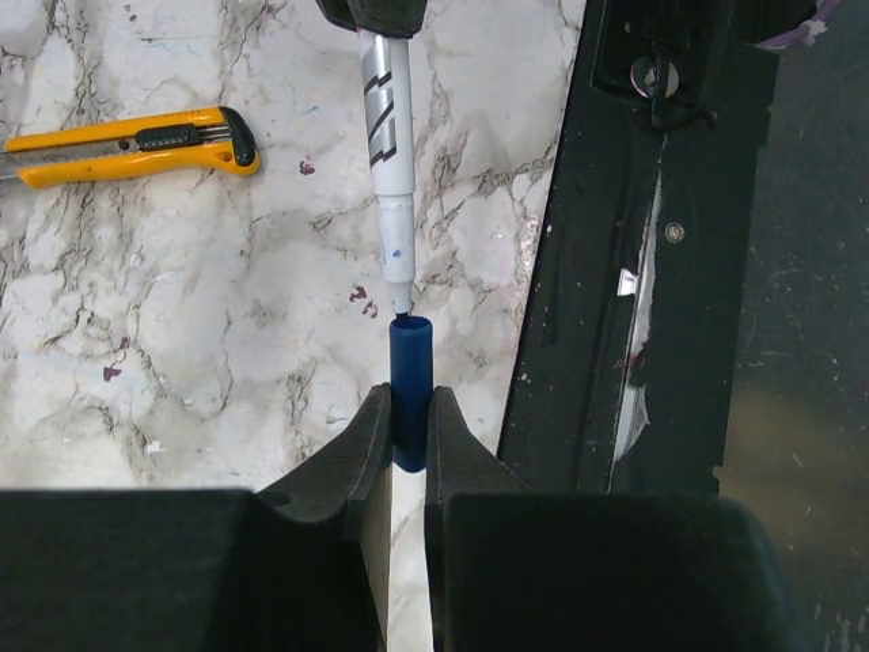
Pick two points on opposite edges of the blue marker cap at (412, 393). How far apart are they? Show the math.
True size: about 1.0 cm
Edge pixels: (391, 393), (432, 393)
Size in pixels = 432 - 391 = 41 px
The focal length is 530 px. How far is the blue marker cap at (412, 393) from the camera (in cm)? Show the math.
Depth = focal length * true size / size in pixels = 530 * 1.0 / 41 = 12.9 cm
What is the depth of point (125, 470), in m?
0.271
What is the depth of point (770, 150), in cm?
32.6
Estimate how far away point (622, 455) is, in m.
0.290
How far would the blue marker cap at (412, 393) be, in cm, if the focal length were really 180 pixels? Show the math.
Depth = focal length * true size / size in pixels = 180 * 1.0 / 41 = 4.4 cm
